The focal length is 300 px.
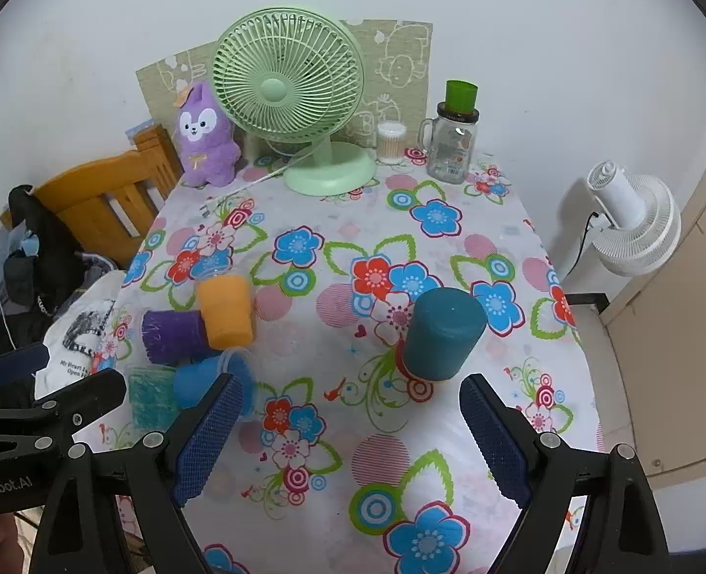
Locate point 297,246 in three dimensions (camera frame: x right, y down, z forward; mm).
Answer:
(-81, -59, 431)

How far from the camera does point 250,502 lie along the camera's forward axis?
0.772 feet

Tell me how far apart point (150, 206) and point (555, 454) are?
2.940ft

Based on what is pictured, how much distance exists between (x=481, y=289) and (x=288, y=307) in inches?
9.94

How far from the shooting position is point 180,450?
6.5 centimetres

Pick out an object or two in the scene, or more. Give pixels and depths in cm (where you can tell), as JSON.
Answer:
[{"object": "dark teal cup", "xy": [443, 335], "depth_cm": 22.8}, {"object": "white fan", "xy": [631, 225]}, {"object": "flowered tablecloth", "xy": [353, 235], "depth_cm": 43.9}]

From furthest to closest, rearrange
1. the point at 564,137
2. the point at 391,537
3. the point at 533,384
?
the point at 564,137 > the point at 533,384 > the point at 391,537

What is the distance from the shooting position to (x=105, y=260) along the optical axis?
75.1cm

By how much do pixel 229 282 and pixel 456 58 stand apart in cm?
55.7

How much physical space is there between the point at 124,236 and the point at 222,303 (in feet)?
2.404

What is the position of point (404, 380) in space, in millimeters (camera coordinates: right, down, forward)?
(55, 101, 310)

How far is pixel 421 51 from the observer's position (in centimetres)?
42.1

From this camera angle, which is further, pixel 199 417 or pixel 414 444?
pixel 414 444

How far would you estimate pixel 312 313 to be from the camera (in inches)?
14.34

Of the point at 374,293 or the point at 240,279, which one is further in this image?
the point at 374,293

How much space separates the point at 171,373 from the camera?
0.275 metres

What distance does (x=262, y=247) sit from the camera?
1.425 feet

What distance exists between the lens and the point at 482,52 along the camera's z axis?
0.406 metres
